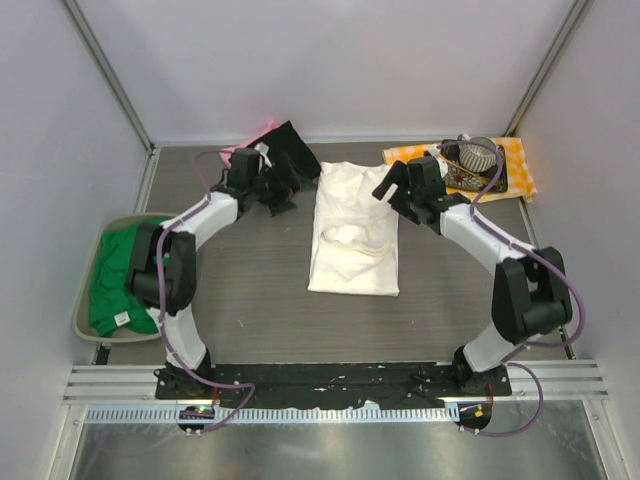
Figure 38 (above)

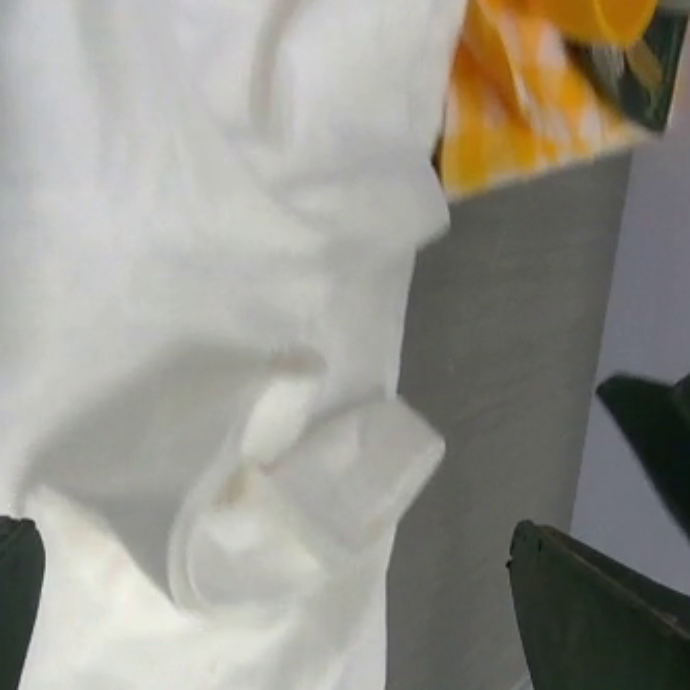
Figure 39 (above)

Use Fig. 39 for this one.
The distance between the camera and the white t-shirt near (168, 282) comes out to two hundred sixty-five millimetres.
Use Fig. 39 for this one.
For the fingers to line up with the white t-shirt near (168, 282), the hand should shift thirty-six millimetres left.
